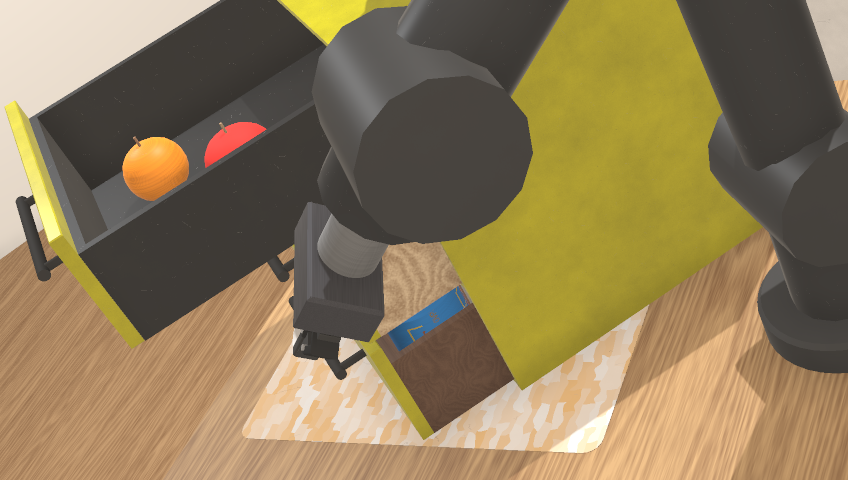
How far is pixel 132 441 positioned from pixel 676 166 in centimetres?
204.9

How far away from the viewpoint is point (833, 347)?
1.004 meters

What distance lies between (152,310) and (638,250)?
1.447ft

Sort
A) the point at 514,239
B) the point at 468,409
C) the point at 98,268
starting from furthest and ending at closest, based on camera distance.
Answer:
the point at 468,409, the point at 514,239, the point at 98,268

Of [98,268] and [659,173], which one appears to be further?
[659,173]

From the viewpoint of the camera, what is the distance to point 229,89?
4.092 ft

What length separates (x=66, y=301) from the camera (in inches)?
137.57

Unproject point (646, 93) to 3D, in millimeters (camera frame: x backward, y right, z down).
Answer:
(-1072, 190, -125)

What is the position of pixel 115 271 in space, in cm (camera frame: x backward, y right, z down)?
(-96.3, -23.7, 2.4)

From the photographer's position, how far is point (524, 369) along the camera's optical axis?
3.779ft

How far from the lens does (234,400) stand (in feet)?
4.373

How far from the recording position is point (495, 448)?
112.1 centimetres

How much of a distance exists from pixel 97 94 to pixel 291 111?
188 millimetres

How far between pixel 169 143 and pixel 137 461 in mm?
1831

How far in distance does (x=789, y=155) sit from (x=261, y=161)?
39.8 cm

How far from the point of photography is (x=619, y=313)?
3.832ft

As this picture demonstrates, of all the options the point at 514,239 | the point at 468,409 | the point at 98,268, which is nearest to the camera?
the point at 98,268

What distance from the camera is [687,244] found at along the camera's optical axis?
3.819 ft

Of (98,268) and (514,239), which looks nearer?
(98,268)

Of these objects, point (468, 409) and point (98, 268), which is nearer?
point (98, 268)

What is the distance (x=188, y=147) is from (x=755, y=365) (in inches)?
22.39

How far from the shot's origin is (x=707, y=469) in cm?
100.7

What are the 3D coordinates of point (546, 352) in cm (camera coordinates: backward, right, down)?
(-115.3, 11.3, 10.4)
